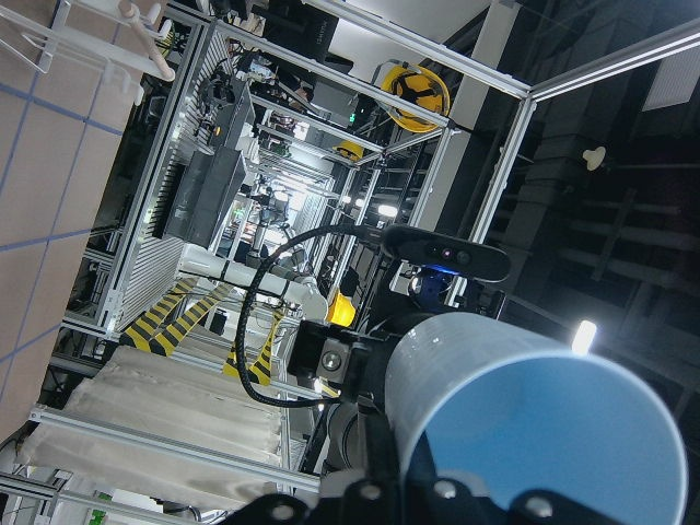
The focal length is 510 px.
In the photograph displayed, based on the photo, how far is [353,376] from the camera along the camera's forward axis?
0.237 m

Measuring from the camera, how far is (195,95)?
1845 millimetres

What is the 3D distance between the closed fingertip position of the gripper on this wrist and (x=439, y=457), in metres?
0.045

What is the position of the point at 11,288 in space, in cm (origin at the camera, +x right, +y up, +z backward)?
(-60.2, -4.2, -89.1)

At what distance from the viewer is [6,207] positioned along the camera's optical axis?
775 mm

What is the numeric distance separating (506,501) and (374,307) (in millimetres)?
153

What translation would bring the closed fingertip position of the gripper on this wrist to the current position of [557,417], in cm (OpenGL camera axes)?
(5.7, 0.6, -1.1)

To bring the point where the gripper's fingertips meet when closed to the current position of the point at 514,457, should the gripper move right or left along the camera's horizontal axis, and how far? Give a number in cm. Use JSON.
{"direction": "right", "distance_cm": 4.7}

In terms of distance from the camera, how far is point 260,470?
136.7cm

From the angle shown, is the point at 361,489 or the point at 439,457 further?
the point at 439,457

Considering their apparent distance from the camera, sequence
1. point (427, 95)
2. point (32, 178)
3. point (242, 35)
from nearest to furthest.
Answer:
point (32, 178) < point (242, 35) < point (427, 95)

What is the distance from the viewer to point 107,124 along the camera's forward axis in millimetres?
1071

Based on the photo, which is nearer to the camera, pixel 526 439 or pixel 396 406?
pixel 396 406

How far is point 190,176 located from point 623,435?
195.6cm

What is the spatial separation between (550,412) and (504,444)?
2.7 cm

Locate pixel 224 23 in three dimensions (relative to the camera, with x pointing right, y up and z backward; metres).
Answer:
(-0.443, 0.834, -1.752)

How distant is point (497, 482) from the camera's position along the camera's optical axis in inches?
7.16

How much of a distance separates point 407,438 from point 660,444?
0.065 metres

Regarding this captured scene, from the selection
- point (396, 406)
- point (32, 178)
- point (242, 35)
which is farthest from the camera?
point (242, 35)

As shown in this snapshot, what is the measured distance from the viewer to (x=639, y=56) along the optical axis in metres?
0.869

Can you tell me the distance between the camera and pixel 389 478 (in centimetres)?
12.0

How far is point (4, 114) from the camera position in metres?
0.682

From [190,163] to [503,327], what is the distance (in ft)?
6.286

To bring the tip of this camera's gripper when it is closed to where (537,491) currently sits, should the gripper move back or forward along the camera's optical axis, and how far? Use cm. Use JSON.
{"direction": "back", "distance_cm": 5.2}

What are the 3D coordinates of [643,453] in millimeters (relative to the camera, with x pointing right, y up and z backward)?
(78, -51, -136)

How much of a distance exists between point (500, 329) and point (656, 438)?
0.050 metres

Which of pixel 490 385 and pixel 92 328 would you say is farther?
pixel 92 328
